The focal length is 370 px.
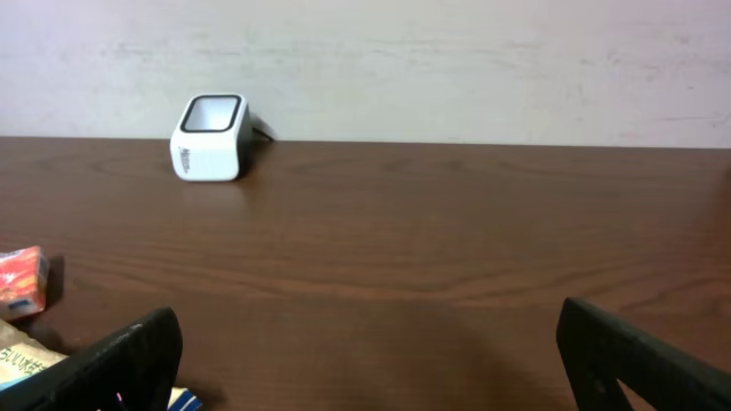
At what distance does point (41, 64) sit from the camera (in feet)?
1.90

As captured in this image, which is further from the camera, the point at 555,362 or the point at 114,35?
the point at 114,35

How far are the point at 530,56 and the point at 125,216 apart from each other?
56.8 cm

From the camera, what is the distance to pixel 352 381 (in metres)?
0.26

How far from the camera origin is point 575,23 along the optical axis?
0.49 meters

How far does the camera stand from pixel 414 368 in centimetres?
26.3

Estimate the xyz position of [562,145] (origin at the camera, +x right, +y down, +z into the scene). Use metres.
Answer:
(0.317, -0.093, 0.584)

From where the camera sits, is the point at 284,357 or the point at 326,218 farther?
the point at 326,218

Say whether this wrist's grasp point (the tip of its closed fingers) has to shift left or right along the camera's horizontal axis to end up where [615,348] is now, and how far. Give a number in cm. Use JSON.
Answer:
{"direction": "right", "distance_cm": 4.9}

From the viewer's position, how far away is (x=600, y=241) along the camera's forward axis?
38.2 cm

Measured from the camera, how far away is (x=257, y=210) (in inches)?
17.21

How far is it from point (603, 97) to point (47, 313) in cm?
70.6

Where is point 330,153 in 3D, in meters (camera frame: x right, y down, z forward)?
(-0.048, -0.077, 0.569)

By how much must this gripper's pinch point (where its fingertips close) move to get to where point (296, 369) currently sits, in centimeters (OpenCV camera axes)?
(-4.7, 8.3, 16.8)

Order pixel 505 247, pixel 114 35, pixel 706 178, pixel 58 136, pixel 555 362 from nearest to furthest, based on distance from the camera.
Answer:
pixel 555 362 → pixel 505 247 → pixel 706 178 → pixel 114 35 → pixel 58 136

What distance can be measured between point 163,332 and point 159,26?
1.950ft

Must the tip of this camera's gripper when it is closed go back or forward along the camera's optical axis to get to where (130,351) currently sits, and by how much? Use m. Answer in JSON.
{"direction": "back", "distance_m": 0.023}

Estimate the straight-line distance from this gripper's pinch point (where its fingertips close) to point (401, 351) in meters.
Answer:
0.20

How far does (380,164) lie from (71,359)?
1.591 ft

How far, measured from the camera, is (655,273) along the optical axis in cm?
34.2

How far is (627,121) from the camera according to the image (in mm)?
556

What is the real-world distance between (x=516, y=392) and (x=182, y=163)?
44.9 cm

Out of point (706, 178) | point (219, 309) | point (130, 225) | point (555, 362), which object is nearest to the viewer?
point (555, 362)

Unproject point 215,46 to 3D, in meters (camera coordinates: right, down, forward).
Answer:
(-0.217, -0.234, 0.545)

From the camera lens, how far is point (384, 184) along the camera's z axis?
48.7cm

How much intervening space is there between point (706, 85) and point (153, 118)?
0.84 metres

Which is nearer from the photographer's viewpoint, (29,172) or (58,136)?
(29,172)
